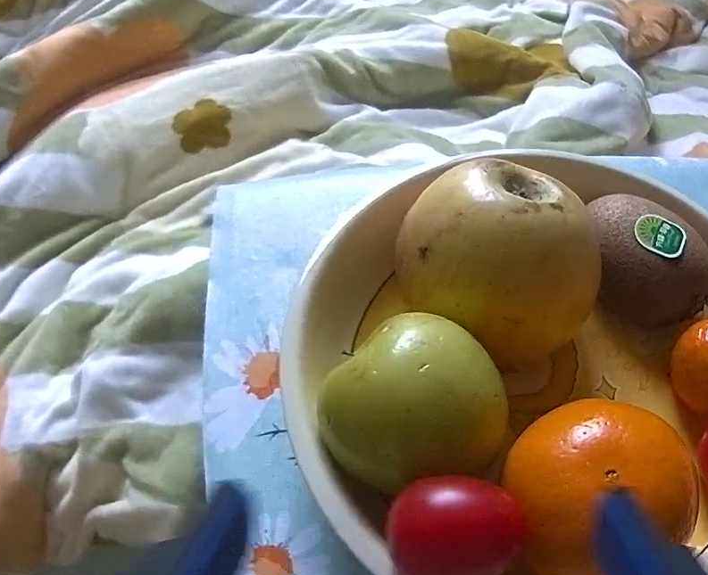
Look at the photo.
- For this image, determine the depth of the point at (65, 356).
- 44.0 cm
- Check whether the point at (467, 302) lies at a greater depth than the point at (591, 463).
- Yep
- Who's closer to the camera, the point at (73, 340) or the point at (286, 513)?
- The point at (286, 513)
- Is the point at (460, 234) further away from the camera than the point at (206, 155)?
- Nope
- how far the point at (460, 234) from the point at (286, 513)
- 10.8 cm
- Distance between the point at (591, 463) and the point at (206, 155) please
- 53.2 cm
